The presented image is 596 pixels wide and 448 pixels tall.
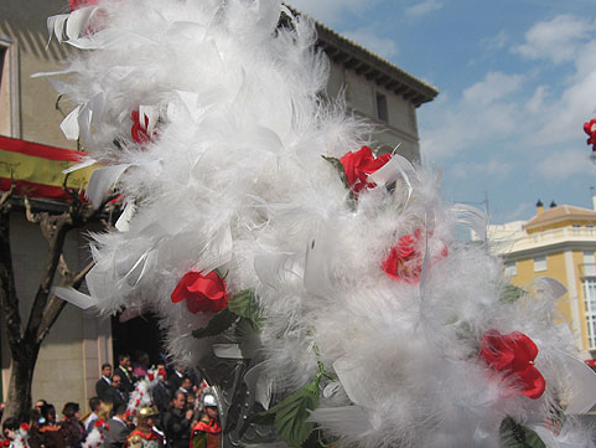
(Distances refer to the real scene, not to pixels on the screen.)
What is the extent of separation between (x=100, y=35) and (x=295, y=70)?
0.53 meters

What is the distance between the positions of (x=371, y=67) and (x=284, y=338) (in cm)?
2309

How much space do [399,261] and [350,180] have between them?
261 millimetres

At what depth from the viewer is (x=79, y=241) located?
46.1 feet

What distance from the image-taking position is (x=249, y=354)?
5.15ft

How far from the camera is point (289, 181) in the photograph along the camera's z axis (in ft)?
5.42

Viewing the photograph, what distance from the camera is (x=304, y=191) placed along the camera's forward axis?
1558 mm

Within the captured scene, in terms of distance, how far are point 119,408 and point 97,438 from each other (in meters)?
0.50

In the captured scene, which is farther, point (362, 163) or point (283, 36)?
point (283, 36)

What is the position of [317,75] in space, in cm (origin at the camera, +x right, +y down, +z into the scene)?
(5, -41, 191)

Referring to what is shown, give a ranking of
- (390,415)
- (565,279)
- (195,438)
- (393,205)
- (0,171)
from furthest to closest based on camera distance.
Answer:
(565,279) > (0,171) > (195,438) > (393,205) > (390,415)

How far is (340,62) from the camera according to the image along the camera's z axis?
75.5 feet

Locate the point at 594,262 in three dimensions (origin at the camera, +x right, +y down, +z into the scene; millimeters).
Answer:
(20031, 2627, 47440)

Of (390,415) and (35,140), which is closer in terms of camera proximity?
(390,415)

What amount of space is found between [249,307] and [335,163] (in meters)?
0.39

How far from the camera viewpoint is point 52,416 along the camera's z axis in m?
10.3

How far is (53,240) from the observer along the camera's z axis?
30.2ft

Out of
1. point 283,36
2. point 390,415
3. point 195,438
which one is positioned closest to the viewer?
point 390,415

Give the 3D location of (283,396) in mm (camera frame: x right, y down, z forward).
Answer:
(-33, 387, 1530)

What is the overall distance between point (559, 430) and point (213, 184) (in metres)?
0.94

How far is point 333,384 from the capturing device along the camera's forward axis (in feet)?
4.67

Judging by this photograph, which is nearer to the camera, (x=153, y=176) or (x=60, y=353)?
(x=153, y=176)

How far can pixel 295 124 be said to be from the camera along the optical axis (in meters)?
1.73
